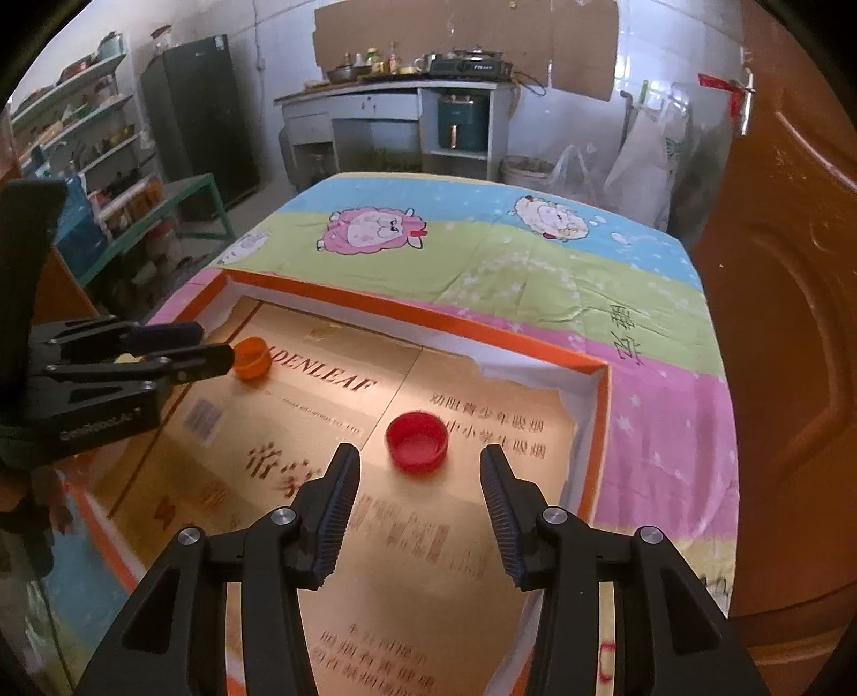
**Question:** Check whether the width of the red bottle cap seen at <416, 442> is under 13 millimetres.
**Answer:** Nope

**Question:** which one closer to camera, the red bottle cap seen at <416, 442> or the orange cap seen at <254, 357>?
**Answer:** red bottle cap

